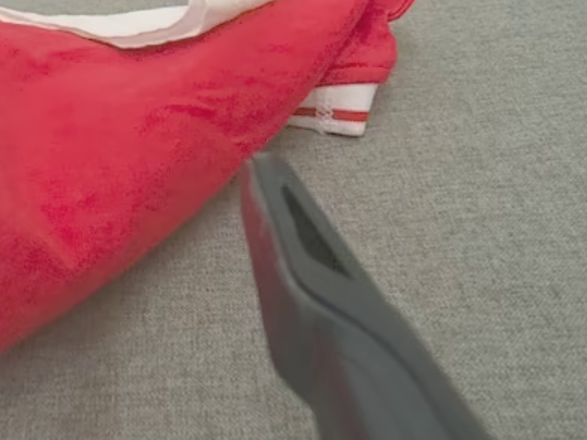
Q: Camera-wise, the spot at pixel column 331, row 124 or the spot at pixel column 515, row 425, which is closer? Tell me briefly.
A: Should be the spot at pixel column 515, row 425.
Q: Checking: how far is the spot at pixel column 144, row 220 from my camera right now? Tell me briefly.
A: Looks like 7.6 in.
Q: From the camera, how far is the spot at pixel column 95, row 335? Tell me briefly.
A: Roughly 7.6 in.
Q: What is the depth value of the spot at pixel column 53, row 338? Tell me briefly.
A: 7.6 in from the camera.
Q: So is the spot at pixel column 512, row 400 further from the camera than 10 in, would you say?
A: No.
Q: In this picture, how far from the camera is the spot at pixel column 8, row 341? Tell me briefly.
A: Depth: 6.7 in.
